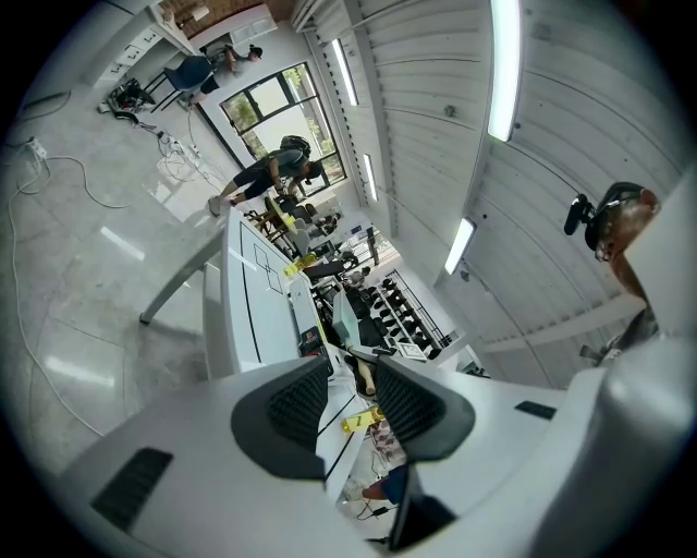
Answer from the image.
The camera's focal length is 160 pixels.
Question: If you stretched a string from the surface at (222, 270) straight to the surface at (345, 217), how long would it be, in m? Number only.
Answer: 5.17

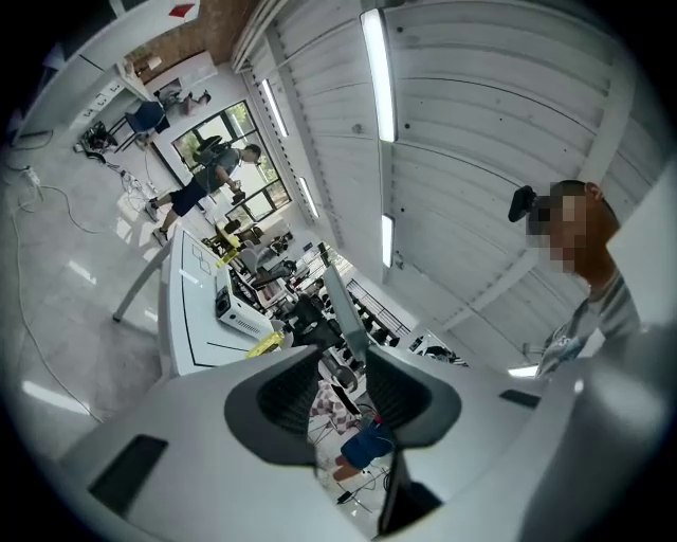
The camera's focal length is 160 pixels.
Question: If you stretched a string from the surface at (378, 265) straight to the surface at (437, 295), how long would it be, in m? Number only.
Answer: 1.74

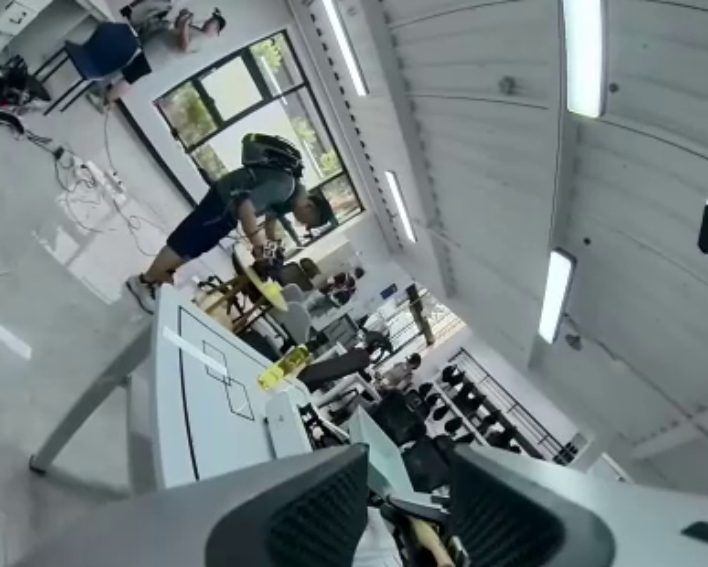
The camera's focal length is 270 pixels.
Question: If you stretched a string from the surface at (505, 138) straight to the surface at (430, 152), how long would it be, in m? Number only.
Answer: 1.23

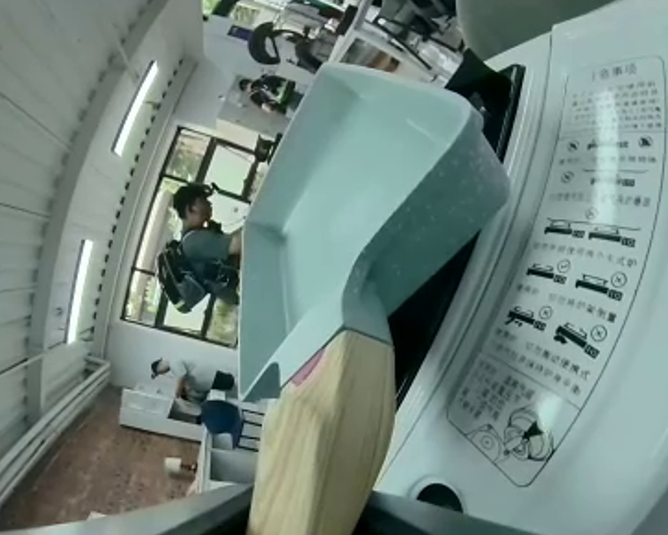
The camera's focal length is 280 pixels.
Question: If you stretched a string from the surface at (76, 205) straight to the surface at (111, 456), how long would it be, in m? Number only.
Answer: 3.08

